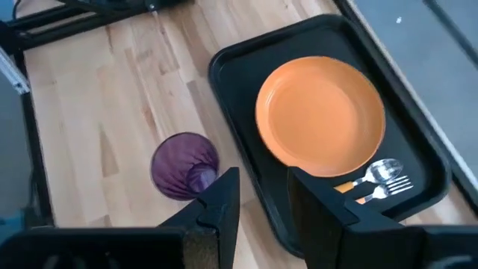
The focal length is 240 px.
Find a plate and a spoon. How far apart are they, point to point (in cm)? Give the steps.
Plate: pixel (321, 110), depth ≈ 50.1 cm
Spoon: pixel (384, 170), depth ≈ 46.0 cm
Offset across the image ≈ 15.9 cm
Depth offset = 50.1 - 46.0 = 4.1 cm
Total distance = √(offset across the image² + depth offset²) = √(15.9² + 4.1²) = 16.4 cm
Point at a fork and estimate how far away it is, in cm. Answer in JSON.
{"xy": [389, 190], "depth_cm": 45.5}
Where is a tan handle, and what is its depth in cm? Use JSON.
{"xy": [346, 187], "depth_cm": 45.2}
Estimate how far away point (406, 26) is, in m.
1.663
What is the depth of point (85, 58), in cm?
54.8
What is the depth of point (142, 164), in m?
0.476
